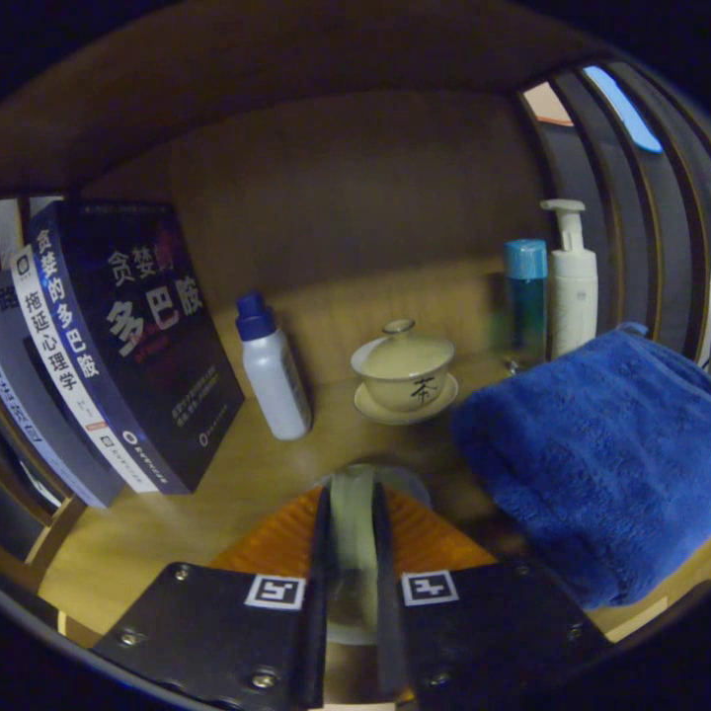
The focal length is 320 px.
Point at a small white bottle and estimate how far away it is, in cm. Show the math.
Pixel: (269, 358)
Opposite edges: (247, 374), (292, 359)
Size in the image = √((292 - 247)² + (374 - 359)²) = 47 px
Actual size ≈ 3.6 cm
Distance from the camera = focal length · actual size / size in the image = 320 · 3.6 / 47 = 24.5 cm
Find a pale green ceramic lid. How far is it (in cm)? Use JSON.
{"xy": [409, 354], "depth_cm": 23.1}
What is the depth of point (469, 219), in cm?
27.5
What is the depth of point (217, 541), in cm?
17.1
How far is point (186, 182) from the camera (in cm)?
24.2
